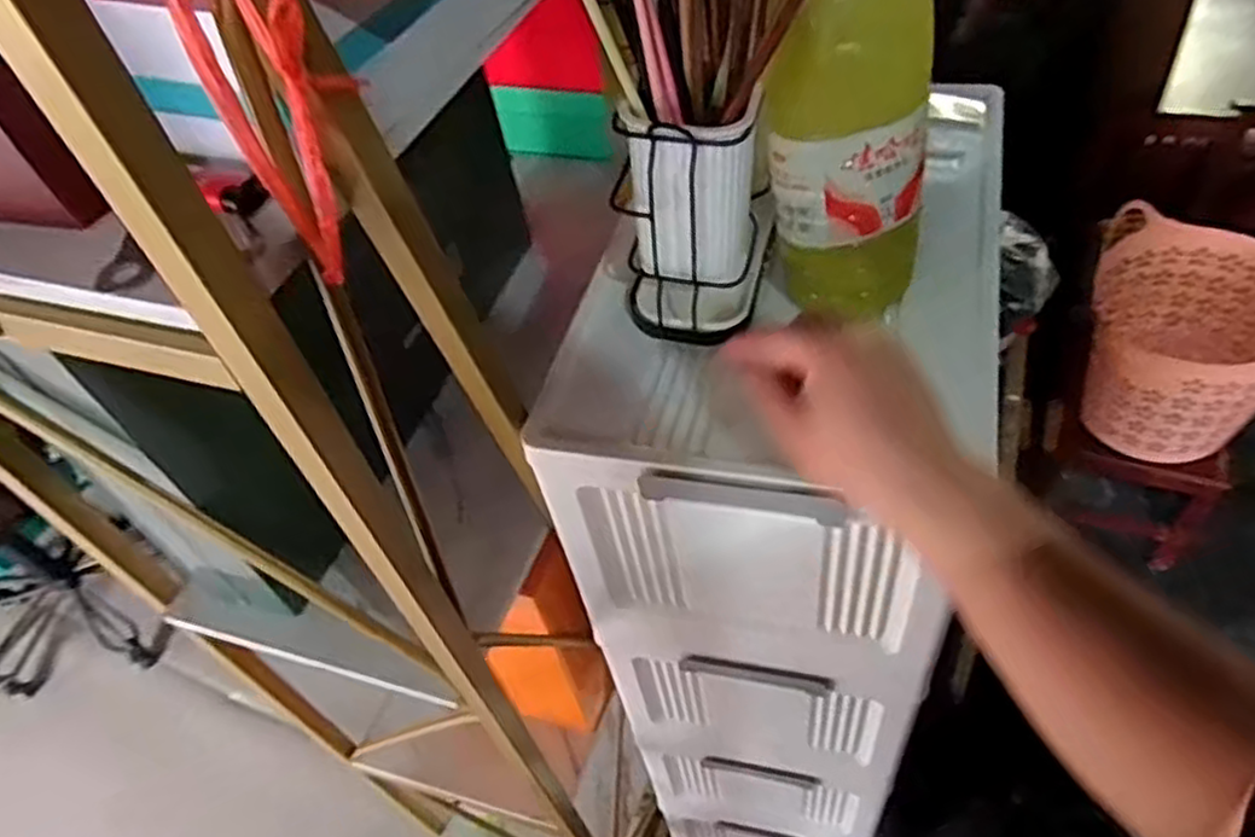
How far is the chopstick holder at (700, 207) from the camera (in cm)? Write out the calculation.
Endpoints: (683, 125), (705, 345)
Real size ≈ 14.5 cm
Apparent size = √((705 - 683)² + (345 - 125)²) = 221 px
Focal length ≈ 830 px
Distance = focal length × real size / apparent size = 830 × 14.5 / 221 = 54.5 cm
